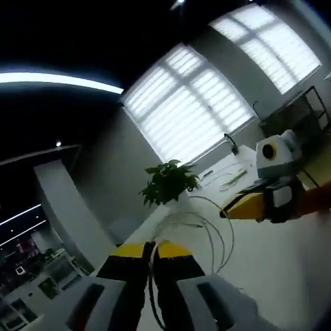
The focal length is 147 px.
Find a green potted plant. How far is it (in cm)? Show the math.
Position in the image: (167, 183)
Edge pixels: (167, 203), (171, 161)
Apparent size = √((171 - 167)² + (203 - 161)²) = 42 px
Real size ≈ 26.1 cm
Distance from the camera = focal length × real size / apparent size = 147 × 26.1 / 42 = 91.4 cm
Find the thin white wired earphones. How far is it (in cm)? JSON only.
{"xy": [213, 231], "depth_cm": 47.8}
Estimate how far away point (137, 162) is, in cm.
278.0
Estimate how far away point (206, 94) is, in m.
1.983
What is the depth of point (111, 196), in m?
3.316
